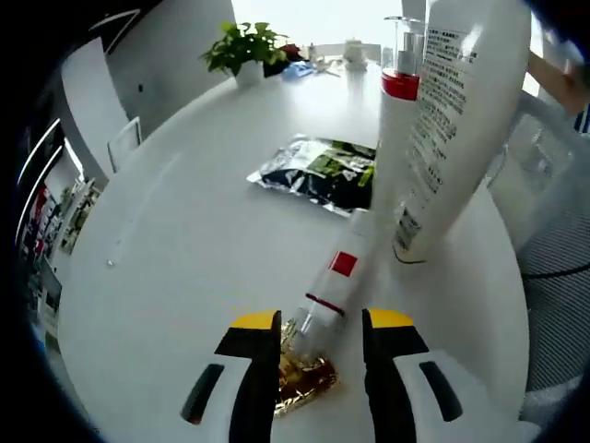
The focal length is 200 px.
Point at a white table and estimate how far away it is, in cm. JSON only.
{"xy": [184, 240], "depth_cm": 19.7}
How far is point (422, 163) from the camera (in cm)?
7.4
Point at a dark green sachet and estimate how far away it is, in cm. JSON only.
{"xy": [323, 171], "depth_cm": 22.1}
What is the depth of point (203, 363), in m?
0.117
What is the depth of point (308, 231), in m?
0.181
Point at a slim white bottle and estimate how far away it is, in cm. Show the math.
Position in the image: (343, 268)
Edges: (317, 275), (355, 294)
Span in pixels = sqrt((355 - 317)**2 + (294 - 275)**2) = 42 px
Physical span ~ 2.8 cm
Depth = focal length * physical span / span in pixels = 200 * 2.8 / 42 = 13.3 cm
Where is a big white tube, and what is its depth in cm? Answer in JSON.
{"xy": [461, 120], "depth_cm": 4.3}
